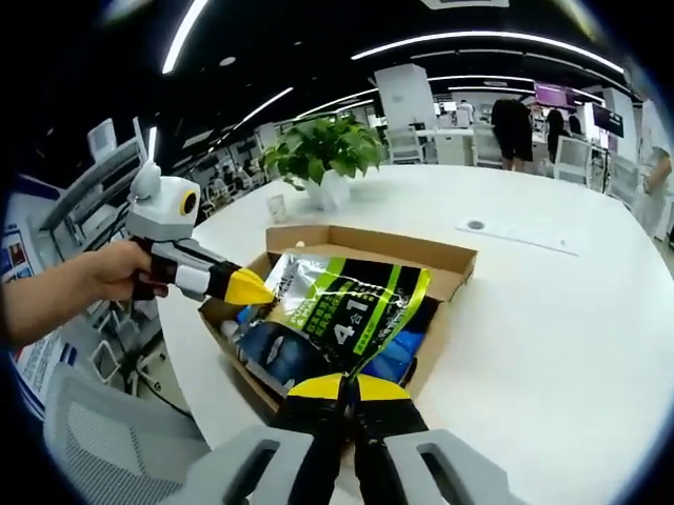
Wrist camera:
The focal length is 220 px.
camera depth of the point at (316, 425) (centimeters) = 6.0
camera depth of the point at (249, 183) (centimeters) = 483.5
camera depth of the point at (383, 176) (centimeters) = 90.6
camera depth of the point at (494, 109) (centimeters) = 158.3
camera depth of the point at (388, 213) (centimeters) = 57.4
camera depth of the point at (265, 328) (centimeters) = 17.8
